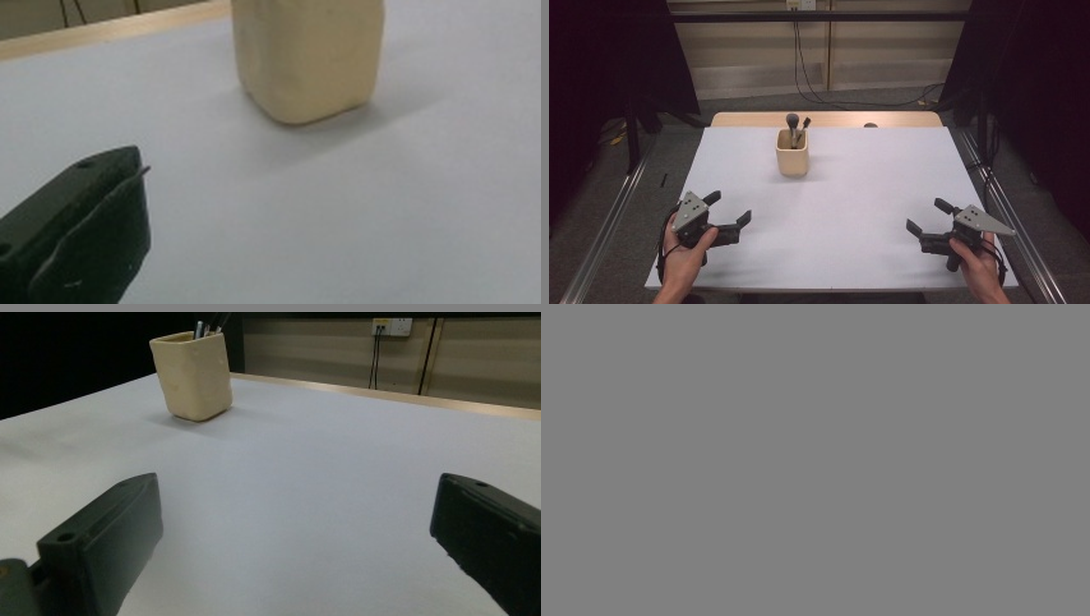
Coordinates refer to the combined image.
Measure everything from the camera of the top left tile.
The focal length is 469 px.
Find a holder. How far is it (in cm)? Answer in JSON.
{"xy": [311, 22], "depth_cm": 26.3}
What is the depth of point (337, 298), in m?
0.21
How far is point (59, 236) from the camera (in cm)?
6.5
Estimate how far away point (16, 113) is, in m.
0.32
